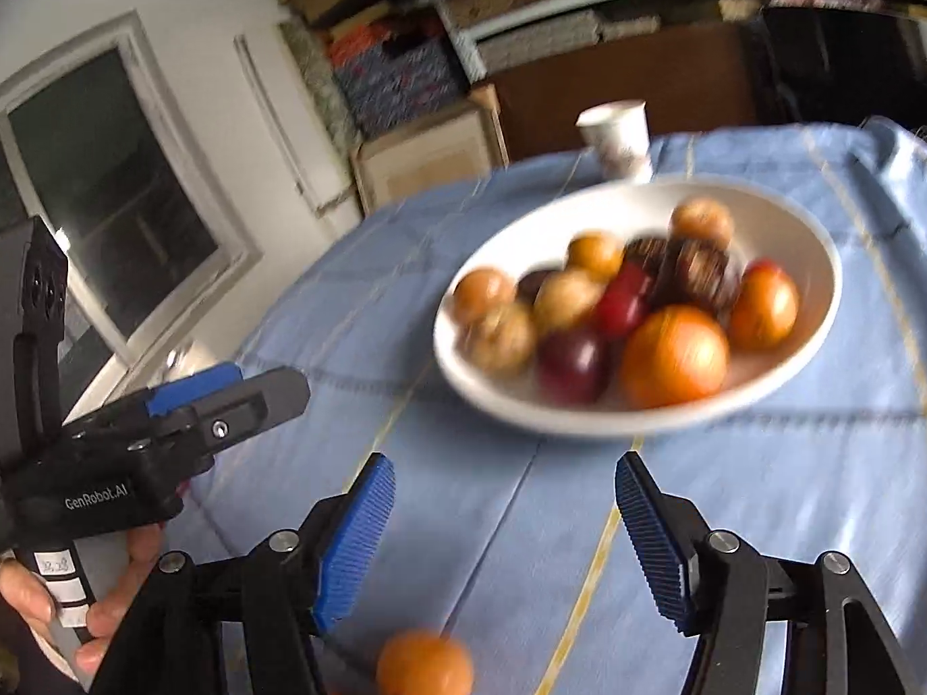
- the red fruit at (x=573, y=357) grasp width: 3 centimetres.
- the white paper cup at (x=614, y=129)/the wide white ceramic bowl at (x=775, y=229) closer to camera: The wide white ceramic bowl.
